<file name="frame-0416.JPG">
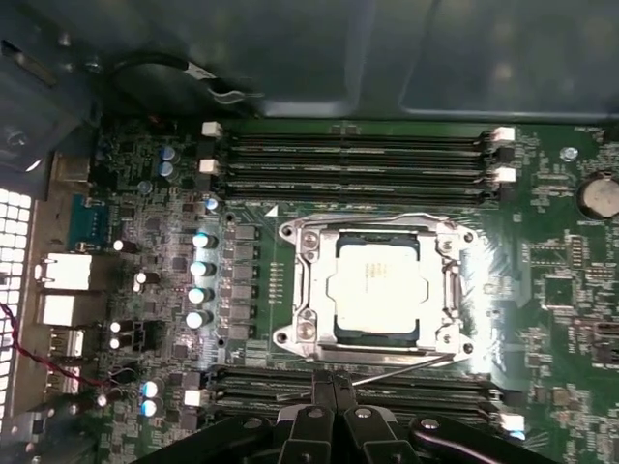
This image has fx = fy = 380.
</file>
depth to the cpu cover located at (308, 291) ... 19.6 cm
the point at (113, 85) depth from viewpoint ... 17.2 cm
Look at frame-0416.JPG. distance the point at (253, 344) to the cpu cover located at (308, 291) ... 4.0 cm
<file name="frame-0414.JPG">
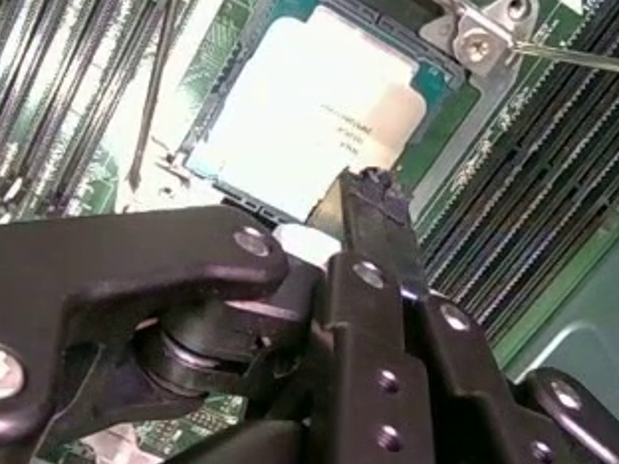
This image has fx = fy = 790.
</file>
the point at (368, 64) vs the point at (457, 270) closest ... the point at (368, 64)
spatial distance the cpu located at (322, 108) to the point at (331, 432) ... 12.0 cm
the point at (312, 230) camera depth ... 14.7 cm
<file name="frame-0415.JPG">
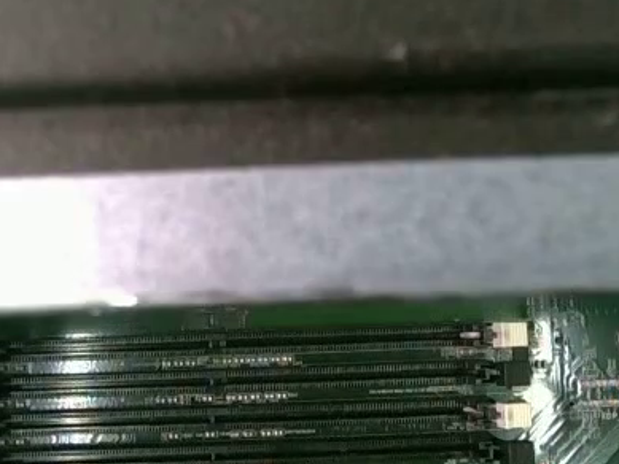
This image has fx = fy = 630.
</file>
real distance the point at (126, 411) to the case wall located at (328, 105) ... 16.1 cm
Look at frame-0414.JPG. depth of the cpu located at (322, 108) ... 19.0 cm
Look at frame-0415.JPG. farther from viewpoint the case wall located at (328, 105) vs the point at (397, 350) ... the point at (397, 350)
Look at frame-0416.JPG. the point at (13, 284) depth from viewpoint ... 16.8 cm
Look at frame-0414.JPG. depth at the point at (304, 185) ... 19.9 cm
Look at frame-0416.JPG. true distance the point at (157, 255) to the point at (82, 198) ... 5.1 cm
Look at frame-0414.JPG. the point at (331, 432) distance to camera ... 8.1 cm
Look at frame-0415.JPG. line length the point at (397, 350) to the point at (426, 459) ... 3.2 cm
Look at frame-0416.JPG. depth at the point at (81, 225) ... 20.2 cm
